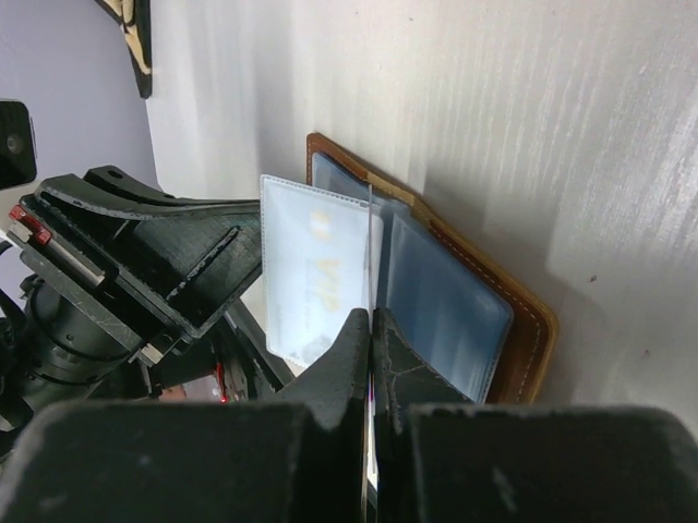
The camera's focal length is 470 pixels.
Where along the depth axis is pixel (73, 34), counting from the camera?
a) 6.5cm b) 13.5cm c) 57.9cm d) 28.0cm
c)
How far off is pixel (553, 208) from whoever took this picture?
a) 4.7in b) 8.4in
a)
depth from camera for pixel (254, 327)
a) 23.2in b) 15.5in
b)
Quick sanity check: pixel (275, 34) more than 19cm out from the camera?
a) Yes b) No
a)
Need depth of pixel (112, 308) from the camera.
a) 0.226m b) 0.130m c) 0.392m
a)
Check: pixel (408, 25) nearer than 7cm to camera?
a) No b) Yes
a)
